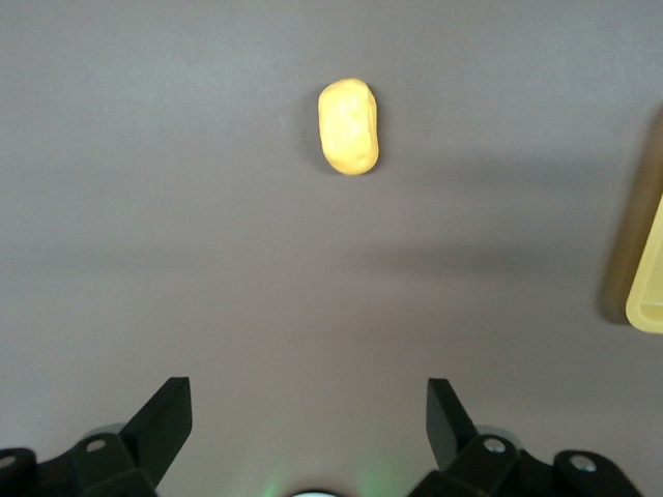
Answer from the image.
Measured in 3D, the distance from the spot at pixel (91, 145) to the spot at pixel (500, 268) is 18.7 inches.
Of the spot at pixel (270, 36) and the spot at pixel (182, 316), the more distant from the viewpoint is the spot at pixel (182, 316).
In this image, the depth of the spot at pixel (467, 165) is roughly 16.5 inches.
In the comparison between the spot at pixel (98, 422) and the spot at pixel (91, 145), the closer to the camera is the spot at pixel (91, 145).
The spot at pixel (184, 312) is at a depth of 19.5 inches.
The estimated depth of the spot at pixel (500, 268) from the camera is 17.8 inches.
